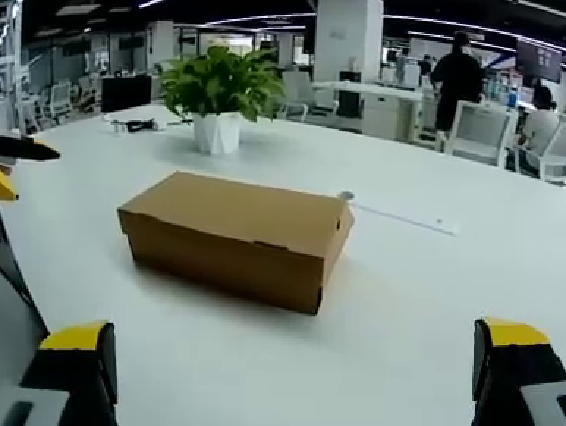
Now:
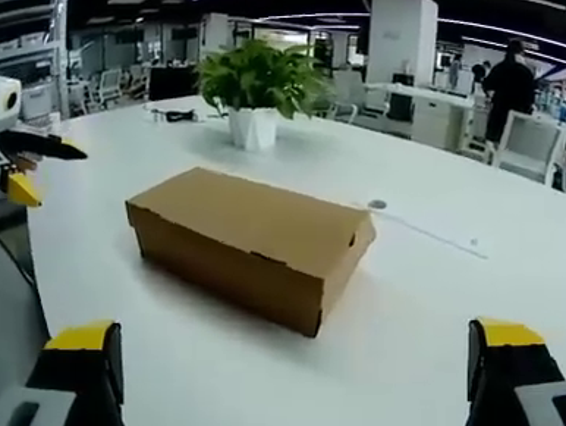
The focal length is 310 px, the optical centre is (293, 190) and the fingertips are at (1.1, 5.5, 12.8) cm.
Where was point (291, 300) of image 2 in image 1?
[289, 282]
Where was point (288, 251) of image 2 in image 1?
[285, 238]
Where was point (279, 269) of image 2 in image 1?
[279, 254]
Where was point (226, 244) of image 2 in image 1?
[226, 237]
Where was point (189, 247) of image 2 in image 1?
[183, 245]
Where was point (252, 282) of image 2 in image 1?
[249, 271]
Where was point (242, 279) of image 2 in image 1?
[238, 269]
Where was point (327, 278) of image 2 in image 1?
[325, 258]
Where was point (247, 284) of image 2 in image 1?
[243, 273]
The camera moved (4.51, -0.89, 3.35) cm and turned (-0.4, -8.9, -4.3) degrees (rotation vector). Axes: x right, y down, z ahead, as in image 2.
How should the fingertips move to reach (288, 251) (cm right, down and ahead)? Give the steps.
In image 1: (285, 238)
Lens distortion: small
Without the rotation = (285, 238) rotated by (0.4, 8.9, 4.3) degrees = (330, 237)
Parallax in x = 330 − 288 = 42 px
Pixels from centre = 330 − 293 = 37 px
Depth = (focal length × move right − pixels from centre × move ahead) / parallax = (310 × 4.51 − 37 × 3.35) / 42 = (1398.1 − 123.95) / 42 = 1274.15 / 42 = 30.3 cm
Right of the camera = (x − centre x) × depth / focal length = (288 − 293) × 30.3 / 310 = -0.5 cm
Down from the camera = (y − centre y) × depth / focal length = (251 − 190) × 30.3 / 310 = 6.0 cm
Offset = (right, down, depth) − fingertips = (-0.5, 6.0, 30.3) − (1.1, 5.5, 12.8) = (-1.6, 0.5, 17.5) cm
Would the fingertips close on that exact spot? no
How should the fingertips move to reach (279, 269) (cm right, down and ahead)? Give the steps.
In image 1: (279, 254)
Lens distortion: small
Without the rotation = (279, 254) rotated by (0.4, 8.9, 4.3) degrees = (323, 253)
Parallax in x = 323 − 279 = 44 px
Pixels from centre = 323 − 293 = 30 px
Depth = (focal length × move right − pixels from centre × move ahead) / parallax = (310 × 4.51 − 30 × 3.35) / 44 = (1398.1 − 100.5) / 44 = 1297.6 / 44 = 29.5 cm
Right of the camera ≈ -1.4 cm
Down from the camera ≈ 7.7 cm
Offset = (right, down, depth) − fingertips = (-1.4, 7.7, 29.5) − (1.1, 5.5, 12.8) = (-2.5, 2.2, 16.7) cm
Would the fingertips close on that exact spot? no
